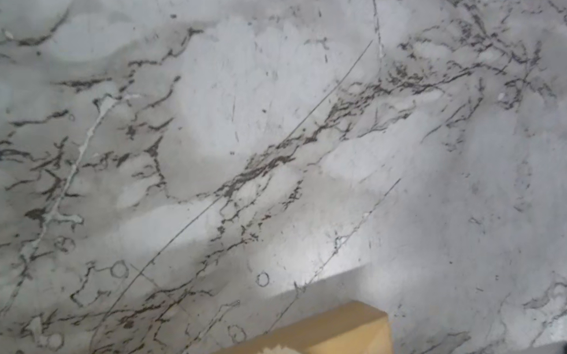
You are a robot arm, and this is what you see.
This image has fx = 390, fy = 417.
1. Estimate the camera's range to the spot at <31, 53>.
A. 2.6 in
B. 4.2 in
B
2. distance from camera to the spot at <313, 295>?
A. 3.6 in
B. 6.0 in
B
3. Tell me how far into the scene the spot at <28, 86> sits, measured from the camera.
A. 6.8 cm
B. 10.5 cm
B
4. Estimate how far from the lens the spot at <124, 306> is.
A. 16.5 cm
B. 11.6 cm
B
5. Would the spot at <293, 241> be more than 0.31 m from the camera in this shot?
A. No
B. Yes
A
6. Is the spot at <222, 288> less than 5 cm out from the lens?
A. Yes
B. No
B
